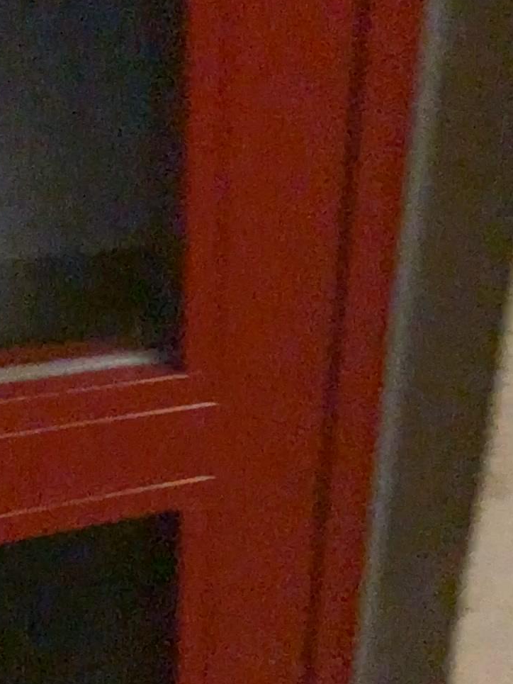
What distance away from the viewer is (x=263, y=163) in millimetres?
595

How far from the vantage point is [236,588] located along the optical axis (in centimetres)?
72

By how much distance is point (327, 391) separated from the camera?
0.68m

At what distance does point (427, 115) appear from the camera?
2.03 feet

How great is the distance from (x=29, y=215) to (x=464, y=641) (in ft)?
9.41

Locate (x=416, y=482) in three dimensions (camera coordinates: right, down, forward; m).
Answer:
(0.10, 0.09, 0.71)

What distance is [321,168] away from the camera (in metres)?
0.61

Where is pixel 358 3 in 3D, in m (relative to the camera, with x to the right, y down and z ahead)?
(0.05, -0.17, 0.58)

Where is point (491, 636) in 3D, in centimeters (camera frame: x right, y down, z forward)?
(15, 19, 72)

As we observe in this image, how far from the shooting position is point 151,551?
2176 mm

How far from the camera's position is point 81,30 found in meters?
3.23

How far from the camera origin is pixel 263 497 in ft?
2.27

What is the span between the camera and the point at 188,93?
0.60m
